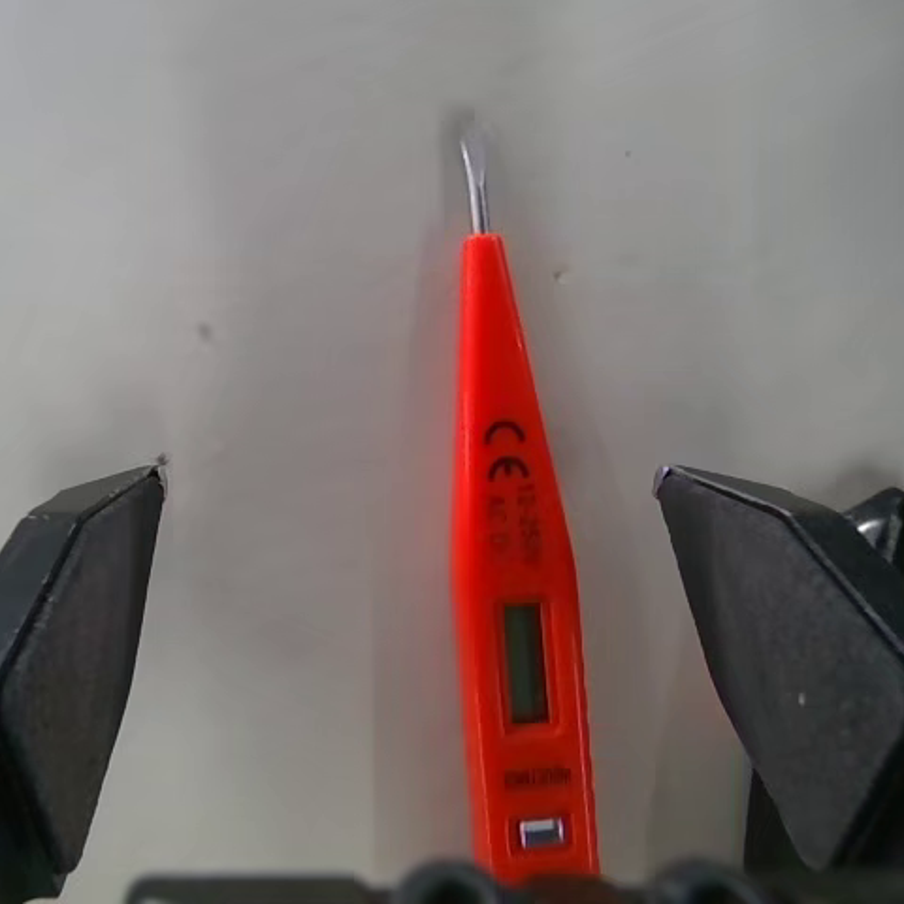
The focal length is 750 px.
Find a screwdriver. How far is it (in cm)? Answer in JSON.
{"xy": [515, 569], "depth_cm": 10.2}
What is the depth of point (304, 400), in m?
0.110
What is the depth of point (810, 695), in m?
0.072
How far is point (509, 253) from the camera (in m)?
0.109
